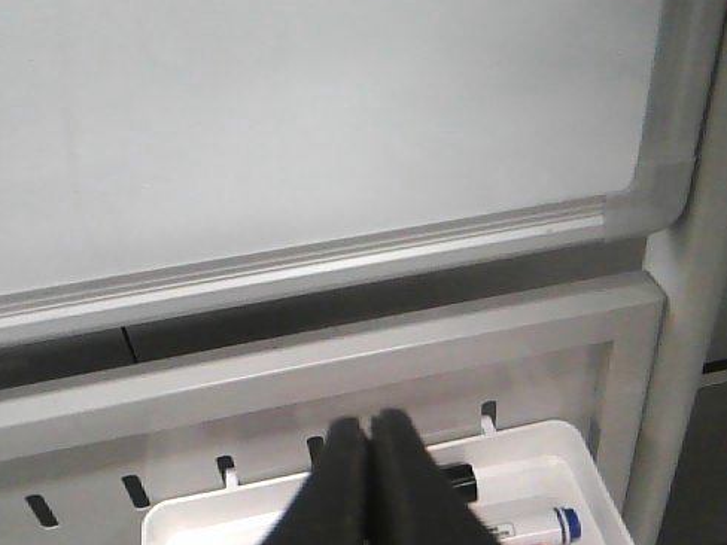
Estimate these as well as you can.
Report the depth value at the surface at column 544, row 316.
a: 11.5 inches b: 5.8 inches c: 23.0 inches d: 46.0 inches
a
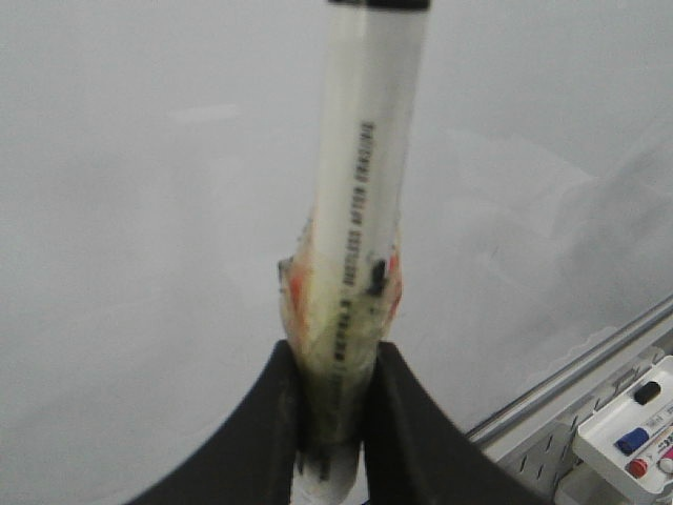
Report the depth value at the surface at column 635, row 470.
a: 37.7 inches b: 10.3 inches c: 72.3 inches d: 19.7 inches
d
